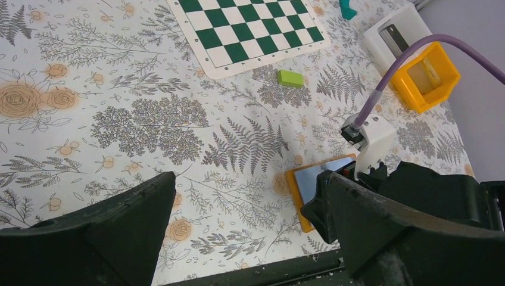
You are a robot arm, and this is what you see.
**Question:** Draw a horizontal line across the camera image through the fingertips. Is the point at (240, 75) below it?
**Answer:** no

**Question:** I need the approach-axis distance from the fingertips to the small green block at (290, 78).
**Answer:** 0.322 metres

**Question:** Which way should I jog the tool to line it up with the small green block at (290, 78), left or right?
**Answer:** right

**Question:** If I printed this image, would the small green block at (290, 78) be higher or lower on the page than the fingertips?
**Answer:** higher

